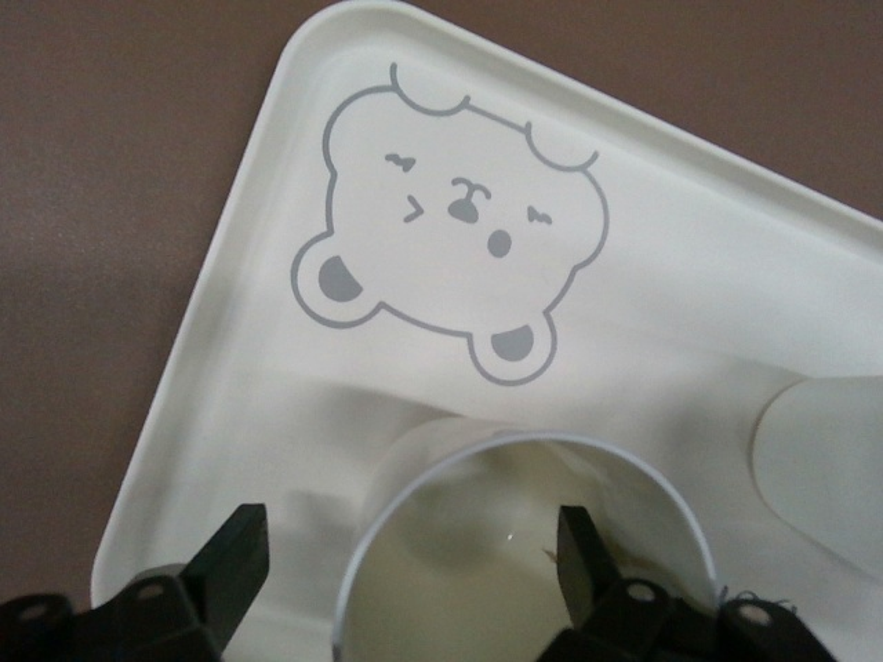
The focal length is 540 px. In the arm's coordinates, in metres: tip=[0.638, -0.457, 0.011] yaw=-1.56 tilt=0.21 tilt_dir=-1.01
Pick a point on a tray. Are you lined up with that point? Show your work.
Tray: at (458, 233)
Where the gripper would land: (408, 529)
Offset right in the picture ≈ 0.019 m
Offset up in the picture ≈ 0.098 m
Picture right, in the arm's axes = (cos(yaw), sin(yaw)) = (cos(-1.56), sin(-1.56)) = (0.011, -1.000)
Picture up, in the arm's axes = (-sin(yaw), cos(yaw)) = (1.000, 0.011)
Move = offset right × picture right + offset up × picture up = 0.019 × (0.011, -1.000) + 0.098 × (1.000, 0.011) = (0.098, -0.018) m
Goal = tip + move = (0.638, -0.457) + (0.098, -0.018) = (0.736, -0.475) m
Length of the move = √(0.098² + (-0.018)²) = 0.100 m
Lined up (within 0.02 m)? 0.100 ≥ 0.02, so no
